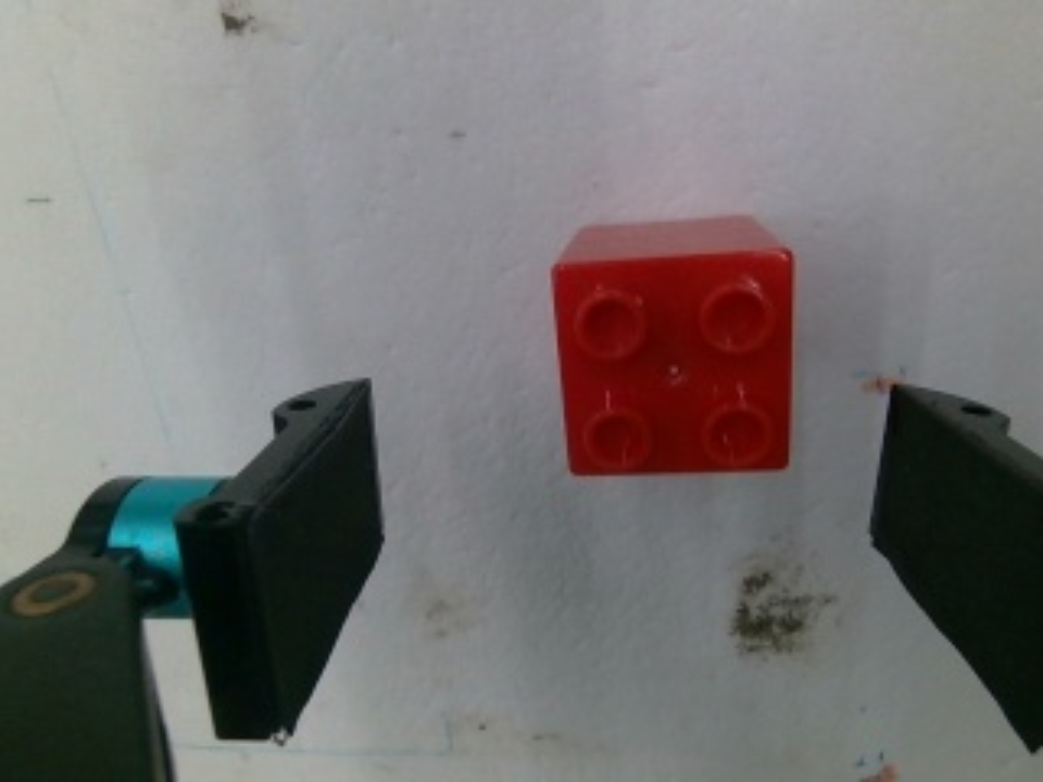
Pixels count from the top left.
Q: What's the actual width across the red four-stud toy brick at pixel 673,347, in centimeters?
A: Around 3.4 cm
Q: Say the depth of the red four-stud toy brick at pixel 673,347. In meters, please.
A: Around 0.106 m
